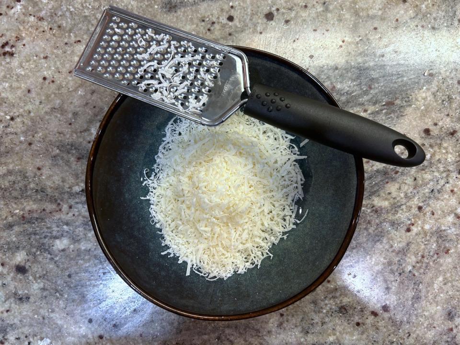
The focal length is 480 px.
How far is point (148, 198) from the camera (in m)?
0.386
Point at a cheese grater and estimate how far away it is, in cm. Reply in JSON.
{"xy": [220, 87], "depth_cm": 32.4}
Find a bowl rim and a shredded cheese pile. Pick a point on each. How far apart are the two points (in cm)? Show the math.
Bowl rim: pixel (236, 316), depth ≈ 35.2 cm
Shredded cheese pile: pixel (223, 193), depth ≈ 35.7 cm
Gap across the image ≈ 9.1 cm
Depth gap = 35.7 − 35.2 = 0.5 cm
Straight-line distance = √(gap across the image² + depth gap²) = √(9.1² + 0.5²) = 9.1 cm
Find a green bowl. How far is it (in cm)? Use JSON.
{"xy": [143, 242], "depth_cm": 38.3}
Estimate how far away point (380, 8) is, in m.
0.428
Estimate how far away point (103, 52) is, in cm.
32.3
